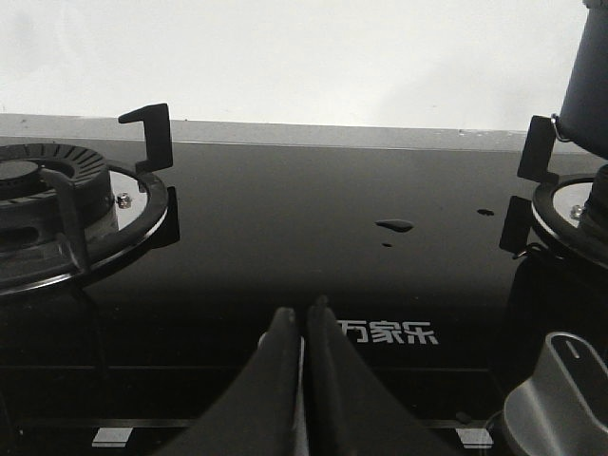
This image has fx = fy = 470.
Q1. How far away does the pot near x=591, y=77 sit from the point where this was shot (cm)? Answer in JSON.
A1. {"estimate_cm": 28.2}

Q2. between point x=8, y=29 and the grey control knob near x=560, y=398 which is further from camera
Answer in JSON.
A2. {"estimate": "point x=8, y=29"}

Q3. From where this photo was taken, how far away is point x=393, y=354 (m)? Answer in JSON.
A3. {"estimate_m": 0.215}

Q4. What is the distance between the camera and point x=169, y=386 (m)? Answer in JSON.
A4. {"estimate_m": 0.193}

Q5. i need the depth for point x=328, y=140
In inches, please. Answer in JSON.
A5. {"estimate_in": 19.6}

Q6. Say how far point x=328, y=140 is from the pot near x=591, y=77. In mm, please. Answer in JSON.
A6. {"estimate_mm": 260}

